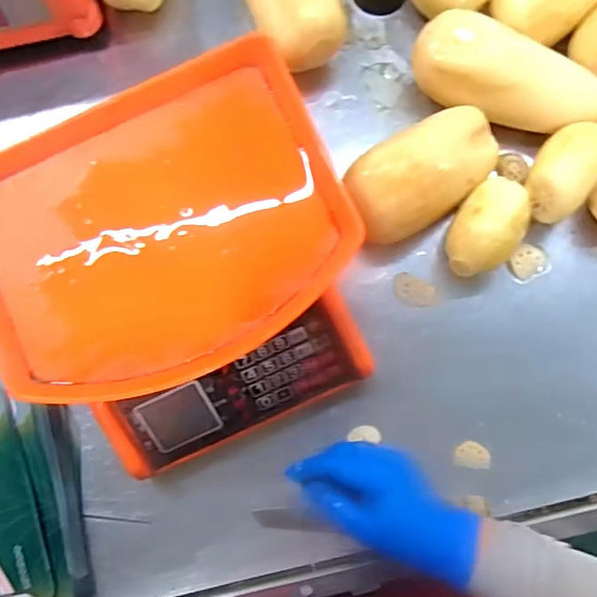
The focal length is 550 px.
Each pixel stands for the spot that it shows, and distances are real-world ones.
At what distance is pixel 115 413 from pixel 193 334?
10.4cm

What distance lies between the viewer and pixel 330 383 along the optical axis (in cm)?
48.3

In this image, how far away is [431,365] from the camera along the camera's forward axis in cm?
51.0

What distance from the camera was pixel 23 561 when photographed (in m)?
0.457

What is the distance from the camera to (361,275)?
524mm

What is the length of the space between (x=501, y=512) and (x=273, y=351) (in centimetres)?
24.9

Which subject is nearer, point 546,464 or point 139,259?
point 139,259

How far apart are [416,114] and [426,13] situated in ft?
0.321

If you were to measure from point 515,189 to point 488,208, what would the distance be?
2.9cm

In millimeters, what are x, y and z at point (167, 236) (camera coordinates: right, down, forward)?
(-101, -46, 422)

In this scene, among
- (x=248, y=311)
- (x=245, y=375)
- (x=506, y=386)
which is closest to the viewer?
(x=248, y=311)

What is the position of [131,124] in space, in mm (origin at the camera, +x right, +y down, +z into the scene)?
(-132, -135, 442)

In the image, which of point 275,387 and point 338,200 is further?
point 275,387

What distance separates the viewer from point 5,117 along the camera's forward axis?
0.602 metres

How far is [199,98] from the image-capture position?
0.439m

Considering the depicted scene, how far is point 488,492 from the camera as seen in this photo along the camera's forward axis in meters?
0.475

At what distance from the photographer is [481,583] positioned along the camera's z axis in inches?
14.61

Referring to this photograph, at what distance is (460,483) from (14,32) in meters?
0.611

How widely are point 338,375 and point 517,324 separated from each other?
17.8 cm

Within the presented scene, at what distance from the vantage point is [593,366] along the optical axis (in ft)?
1.650

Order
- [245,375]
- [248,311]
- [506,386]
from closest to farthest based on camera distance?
[248,311], [245,375], [506,386]

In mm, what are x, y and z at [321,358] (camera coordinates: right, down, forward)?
(20, 54, 469)

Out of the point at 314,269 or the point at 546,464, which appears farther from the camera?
the point at 546,464
